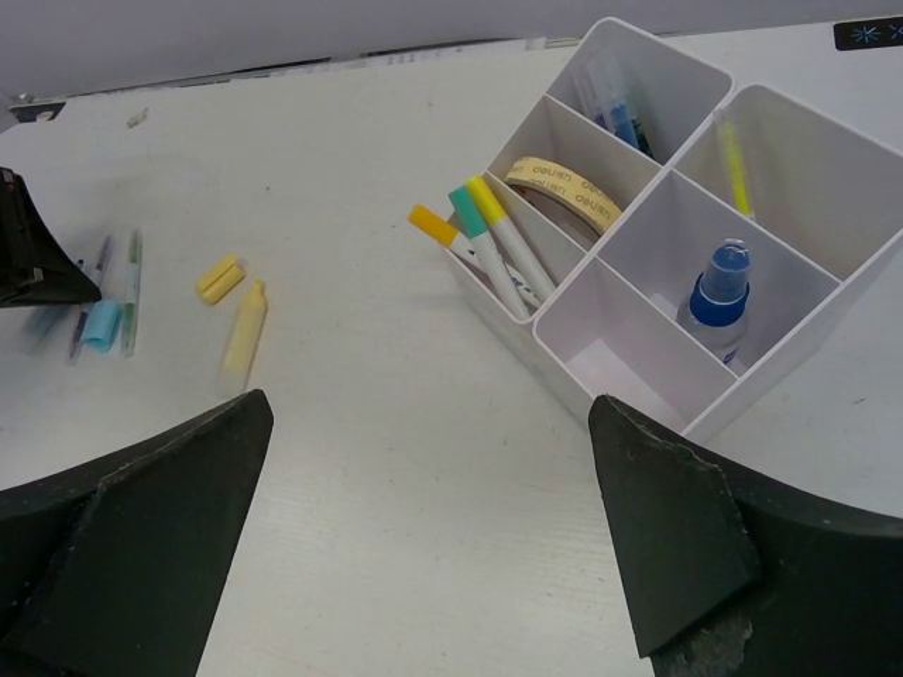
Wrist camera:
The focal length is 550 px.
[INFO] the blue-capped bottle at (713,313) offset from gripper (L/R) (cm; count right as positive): 12.0
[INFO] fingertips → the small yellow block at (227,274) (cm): 37.5
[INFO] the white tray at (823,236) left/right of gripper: right
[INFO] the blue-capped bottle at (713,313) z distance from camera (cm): 24.2
